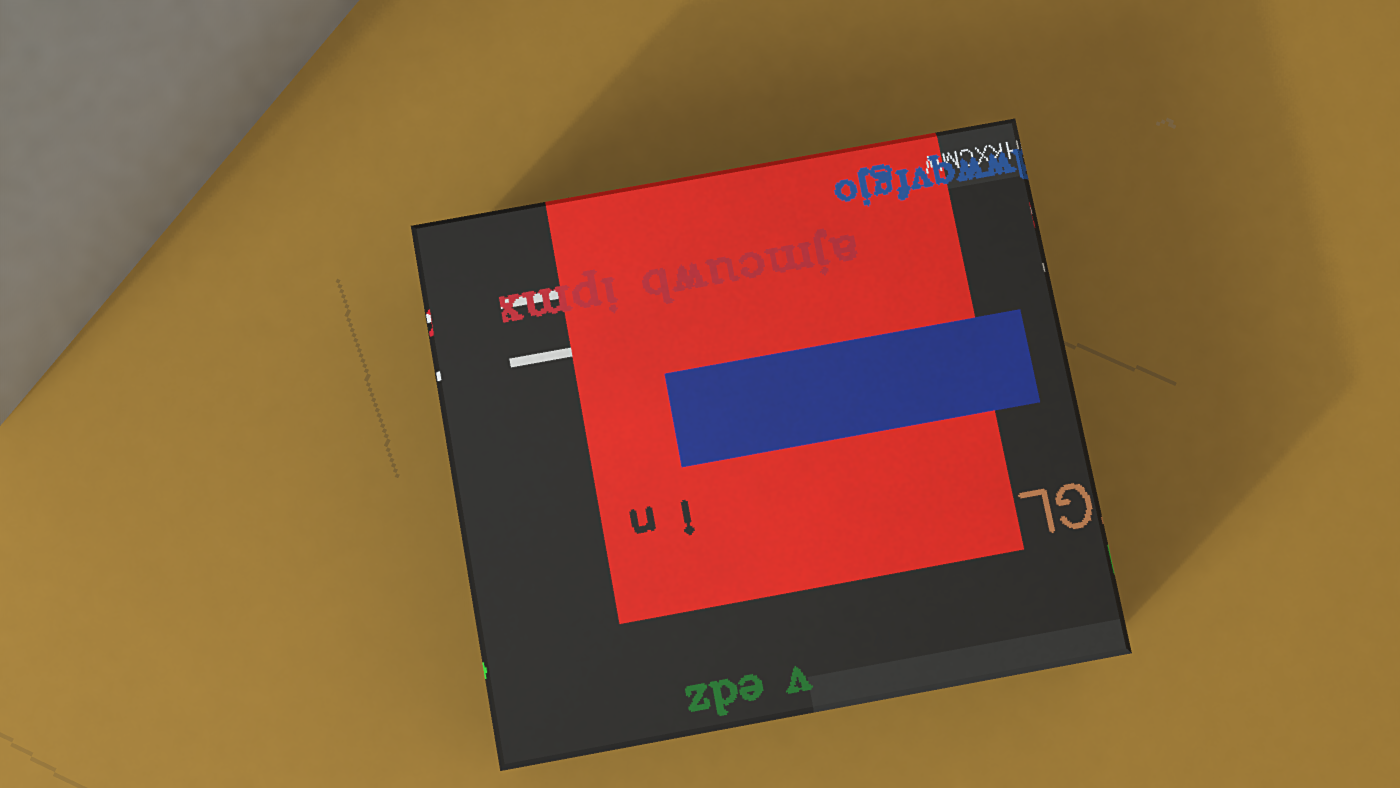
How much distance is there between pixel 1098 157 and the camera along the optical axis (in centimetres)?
29.8

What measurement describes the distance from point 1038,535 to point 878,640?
0.026 meters

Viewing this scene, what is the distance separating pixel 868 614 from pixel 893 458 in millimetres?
21

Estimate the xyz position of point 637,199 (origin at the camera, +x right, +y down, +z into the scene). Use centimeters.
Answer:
(-0.9, -2.7, 26.9)

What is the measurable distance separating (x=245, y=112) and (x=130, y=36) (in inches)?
1.84

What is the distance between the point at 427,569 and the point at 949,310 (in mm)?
85

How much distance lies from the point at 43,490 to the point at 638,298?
0.313 ft

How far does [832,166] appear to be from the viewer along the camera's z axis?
0.270 meters

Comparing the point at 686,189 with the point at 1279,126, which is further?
the point at 1279,126

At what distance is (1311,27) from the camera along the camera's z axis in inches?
11.89

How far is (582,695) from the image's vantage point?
0.258 m

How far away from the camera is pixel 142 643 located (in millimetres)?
286

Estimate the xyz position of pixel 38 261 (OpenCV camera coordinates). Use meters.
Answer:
(-0.090, -0.018, 0.266)

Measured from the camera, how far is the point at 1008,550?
26.1 centimetres

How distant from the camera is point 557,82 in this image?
30.0cm

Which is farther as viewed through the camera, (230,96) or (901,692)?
(230,96)

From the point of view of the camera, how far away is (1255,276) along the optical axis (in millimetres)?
295

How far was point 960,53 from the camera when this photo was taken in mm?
301

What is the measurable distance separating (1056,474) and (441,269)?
88 millimetres

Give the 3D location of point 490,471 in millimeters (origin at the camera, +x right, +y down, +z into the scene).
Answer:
(-28, 10, 263)
